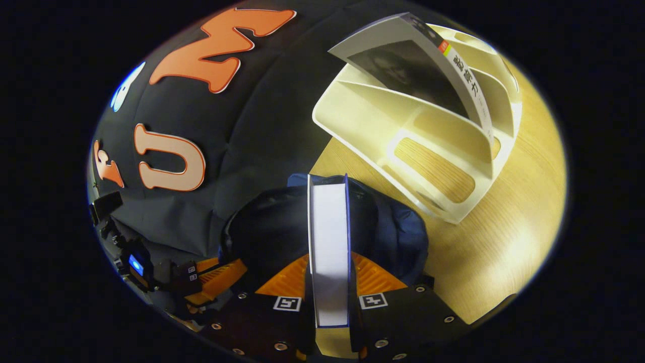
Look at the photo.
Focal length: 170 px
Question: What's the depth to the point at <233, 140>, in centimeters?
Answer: 40.2 centimeters

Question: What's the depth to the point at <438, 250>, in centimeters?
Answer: 19.9 centimeters

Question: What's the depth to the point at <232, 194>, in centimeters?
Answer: 50.8 centimeters

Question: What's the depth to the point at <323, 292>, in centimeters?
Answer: 10.3 centimeters

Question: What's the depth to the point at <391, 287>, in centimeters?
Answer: 7.4 centimeters

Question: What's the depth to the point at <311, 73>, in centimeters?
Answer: 33.8 centimeters

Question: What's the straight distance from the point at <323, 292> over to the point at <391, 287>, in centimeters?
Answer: 5.6 centimeters

